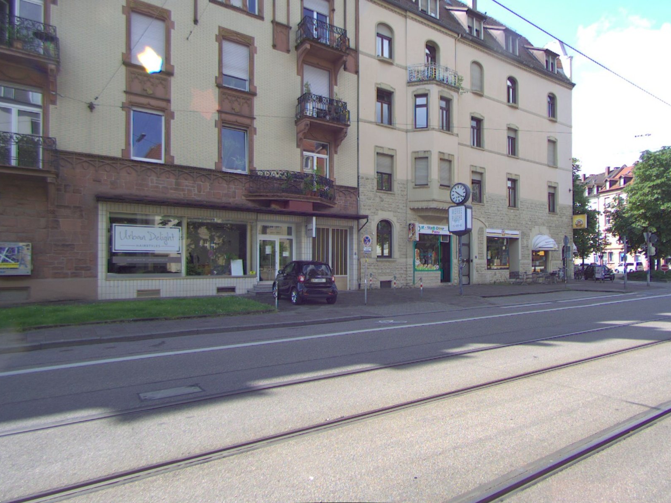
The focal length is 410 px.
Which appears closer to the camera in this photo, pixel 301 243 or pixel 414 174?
pixel 301 243

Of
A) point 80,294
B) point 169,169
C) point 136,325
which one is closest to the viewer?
point 136,325

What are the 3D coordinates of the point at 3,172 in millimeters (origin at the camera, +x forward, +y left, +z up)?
(13619, 10655, 2436)

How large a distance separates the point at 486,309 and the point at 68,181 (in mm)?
15087

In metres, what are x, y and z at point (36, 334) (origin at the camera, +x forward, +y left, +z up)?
(8.67, 6.14, -1.64)

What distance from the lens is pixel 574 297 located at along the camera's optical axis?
18.8m

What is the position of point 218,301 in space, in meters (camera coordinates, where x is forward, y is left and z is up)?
(12.83, 3.59, -1.47)

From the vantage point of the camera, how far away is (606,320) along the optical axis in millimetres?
10307

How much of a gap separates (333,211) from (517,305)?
893 centimetres

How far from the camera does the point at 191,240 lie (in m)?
22.3

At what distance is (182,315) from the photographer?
36.3ft

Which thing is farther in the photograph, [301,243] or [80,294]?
[301,243]

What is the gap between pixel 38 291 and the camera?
1415 centimetres

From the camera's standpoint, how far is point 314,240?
2022cm

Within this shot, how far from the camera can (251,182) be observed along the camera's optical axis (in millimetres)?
18286

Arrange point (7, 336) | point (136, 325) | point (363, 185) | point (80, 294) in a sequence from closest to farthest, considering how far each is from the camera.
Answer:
point (7, 336), point (136, 325), point (80, 294), point (363, 185)

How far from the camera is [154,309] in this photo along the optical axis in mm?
11080

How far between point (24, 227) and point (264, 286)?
853 cm

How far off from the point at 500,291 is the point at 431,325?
12.3 meters

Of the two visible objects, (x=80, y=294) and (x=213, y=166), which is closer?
(x=80, y=294)

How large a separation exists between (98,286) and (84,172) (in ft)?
13.0

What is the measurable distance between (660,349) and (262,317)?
881 centimetres

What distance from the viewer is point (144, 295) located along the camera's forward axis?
15.7 meters
